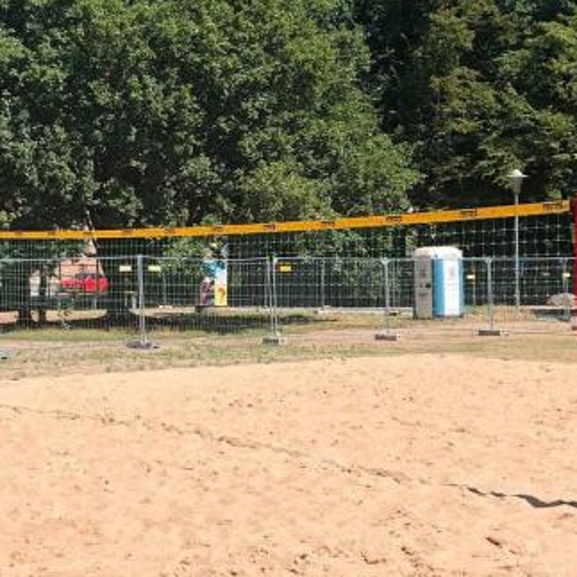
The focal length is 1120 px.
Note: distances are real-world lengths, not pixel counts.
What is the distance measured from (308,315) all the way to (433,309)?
11.5 feet

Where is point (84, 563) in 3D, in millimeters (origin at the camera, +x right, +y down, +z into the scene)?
(-1035, 1400, 5673)

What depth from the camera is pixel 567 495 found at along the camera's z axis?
7.50 m

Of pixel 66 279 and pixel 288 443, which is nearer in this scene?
pixel 288 443

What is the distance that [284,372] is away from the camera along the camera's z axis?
569 inches

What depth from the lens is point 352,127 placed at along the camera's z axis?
31115 mm

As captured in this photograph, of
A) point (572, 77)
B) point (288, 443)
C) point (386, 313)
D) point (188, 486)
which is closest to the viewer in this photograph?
point (188, 486)

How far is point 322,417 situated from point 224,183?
15776 millimetres

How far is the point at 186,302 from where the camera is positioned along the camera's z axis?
78.8ft

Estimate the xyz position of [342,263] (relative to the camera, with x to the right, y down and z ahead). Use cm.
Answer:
(115, -55, 2482)

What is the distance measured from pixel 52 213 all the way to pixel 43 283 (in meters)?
3.56

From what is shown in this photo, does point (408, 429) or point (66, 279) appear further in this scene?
point (66, 279)

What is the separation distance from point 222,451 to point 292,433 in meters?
1.04

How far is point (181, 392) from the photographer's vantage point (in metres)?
12.7

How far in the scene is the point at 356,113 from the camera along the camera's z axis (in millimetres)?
32302

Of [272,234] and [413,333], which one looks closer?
[413,333]

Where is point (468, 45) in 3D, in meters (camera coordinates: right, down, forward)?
(5.72, -7.79, 36.74)

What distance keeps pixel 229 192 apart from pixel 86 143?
136 inches

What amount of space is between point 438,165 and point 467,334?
1588 centimetres

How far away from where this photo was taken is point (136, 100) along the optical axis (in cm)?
2468

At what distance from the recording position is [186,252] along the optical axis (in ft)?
81.3

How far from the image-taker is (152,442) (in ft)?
30.2

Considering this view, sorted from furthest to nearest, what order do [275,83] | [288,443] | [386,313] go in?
[275,83], [386,313], [288,443]
